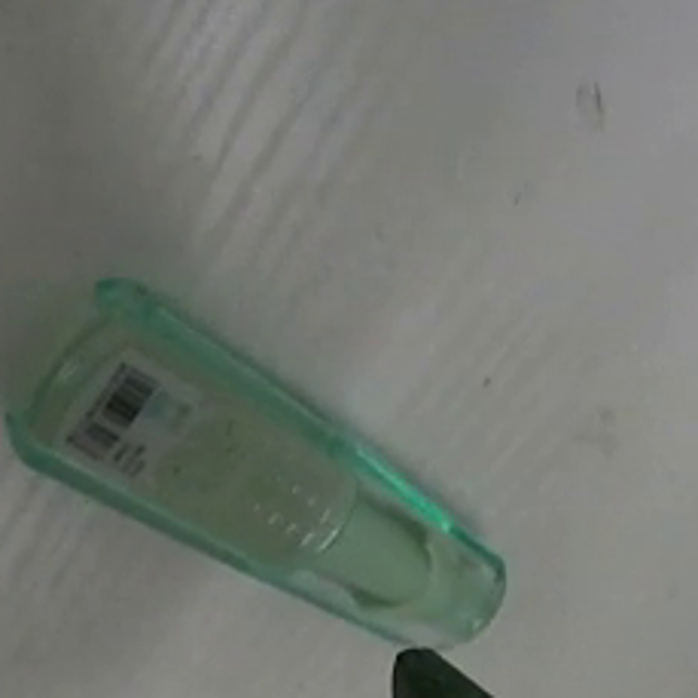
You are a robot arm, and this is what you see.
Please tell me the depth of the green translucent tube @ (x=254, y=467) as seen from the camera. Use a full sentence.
The depth of the green translucent tube @ (x=254, y=467) is 16.9 cm.

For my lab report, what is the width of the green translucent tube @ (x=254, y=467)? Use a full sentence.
From the image, the width of the green translucent tube @ (x=254, y=467) is estimated at 2.7 cm.

